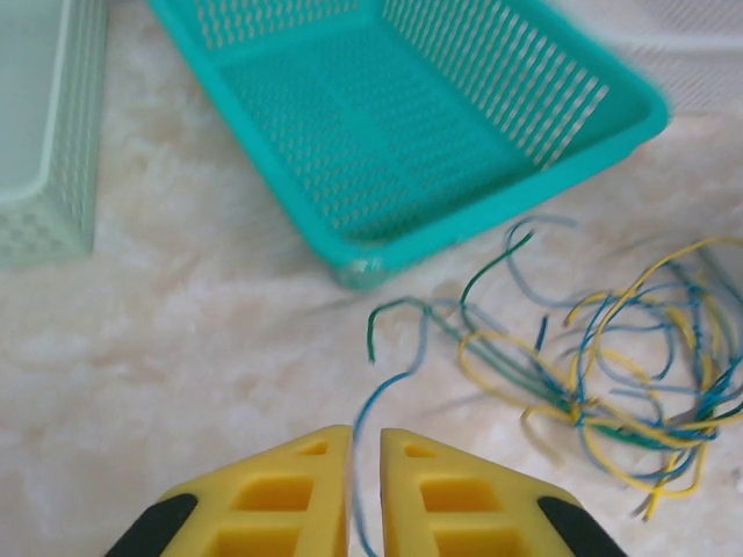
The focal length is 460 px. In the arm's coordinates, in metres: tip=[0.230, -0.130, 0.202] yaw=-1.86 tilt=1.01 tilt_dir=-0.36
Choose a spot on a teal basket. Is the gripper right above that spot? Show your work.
Teal basket: pixel (403, 124)
Going straight down, the gripper lands at: (328, 520)
Offset right in the picture ≈ 0.053 m
Offset up in the picture ≈ 0.317 m
Picture right, in the arm's axes = (cos(yaw), sin(yaw)) = (cos(-1.86), sin(-1.86)) = (-0.285, -0.958)
Picture up, in the arm's axes = (-sin(yaw), cos(yaw)) = (0.958, -0.285)
Move = offset right · picture right + offset up · picture up = 0.053 · (-0.285, -0.958) + 0.317 · (0.958, -0.285) = (0.289, -0.141) m
Goal = tip + move = (0.230, -0.130) + (0.289, -0.141) = (0.519, -0.271) m
Length of the move = √(0.289² + (-0.141)²) = 0.322 m
Lined up (within 0.02 m)? 0.322 ≥ 0.02, so no
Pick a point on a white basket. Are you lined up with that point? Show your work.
White basket: pixel (685, 41)
Going straight down, the gripper lands at: (328, 520)
Offset right in the picture ≈ 0.239 m
Offset up in the picture ≈ 0.302 m
Picture right, in the arm's axes = (cos(yaw), sin(yaw)) = (cos(-1.86), sin(-1.86)) = (-0.285, -0.958)
Picture up, in the arm's axes = (-sin(yaw), cos(yaw)) = (0.958, -0.285)
Move = offset right · picture right + offset up · picture up = 0.239 · (-0.285, -0.958) + 0.302 · (0.958, -0.285) = (0.221, -0.315) m
Goal = tip + move = (0.230, -0.130) + (0.221, -0.315) = (0.451, -0.445) m
Length of the move = √(0.221² + (-0.315)²) = 0.385 m
Lined up (within 0.02 m)? 0.385 ≥ 0.02, so no
